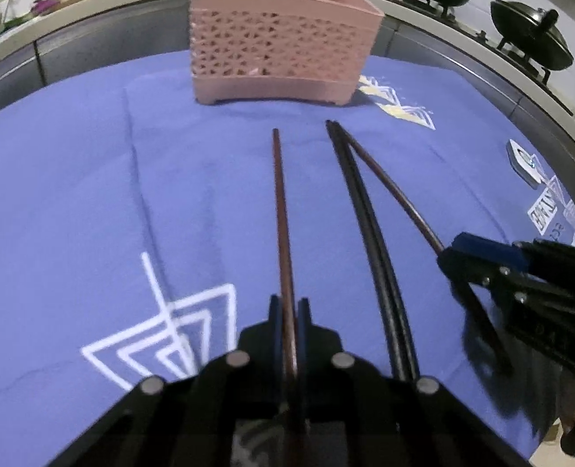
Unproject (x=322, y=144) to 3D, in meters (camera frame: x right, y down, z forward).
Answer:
(0.027, -0.069, 0.205)

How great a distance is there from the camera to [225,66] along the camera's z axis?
0.189 m

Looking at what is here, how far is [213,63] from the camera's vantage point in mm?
182

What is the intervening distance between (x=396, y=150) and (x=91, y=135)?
0.265 m

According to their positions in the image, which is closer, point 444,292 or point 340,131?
point 444,292

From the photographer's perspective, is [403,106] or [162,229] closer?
[162,229]

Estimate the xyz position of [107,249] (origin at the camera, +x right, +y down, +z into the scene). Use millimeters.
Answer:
(-97, 8, 125)

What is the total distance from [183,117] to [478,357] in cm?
28.0

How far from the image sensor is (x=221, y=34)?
163 millimetres

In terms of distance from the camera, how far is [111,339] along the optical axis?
0.334ft

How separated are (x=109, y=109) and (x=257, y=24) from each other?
151mm

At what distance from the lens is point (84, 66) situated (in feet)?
1.246

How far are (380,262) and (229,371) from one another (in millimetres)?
108

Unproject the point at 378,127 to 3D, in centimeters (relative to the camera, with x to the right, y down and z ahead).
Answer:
(8.8, -10.4, 24.1)

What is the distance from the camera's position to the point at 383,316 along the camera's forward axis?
0.443 ft

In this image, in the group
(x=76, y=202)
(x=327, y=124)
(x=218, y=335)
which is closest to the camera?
(x=218, y=335)

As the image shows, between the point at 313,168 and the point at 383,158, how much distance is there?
0.226 ft

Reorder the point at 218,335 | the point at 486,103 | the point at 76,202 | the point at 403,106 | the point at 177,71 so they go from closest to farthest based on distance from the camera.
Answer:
the point at 218,335 < the point at 76,202 < the point at 177,71 < the point at 403,106 < the point at 486,103

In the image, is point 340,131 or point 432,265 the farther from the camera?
point 340,131

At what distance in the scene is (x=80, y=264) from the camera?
116mm

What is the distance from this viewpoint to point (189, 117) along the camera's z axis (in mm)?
199

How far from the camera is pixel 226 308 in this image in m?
0.123

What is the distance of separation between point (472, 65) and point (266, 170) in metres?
0.675
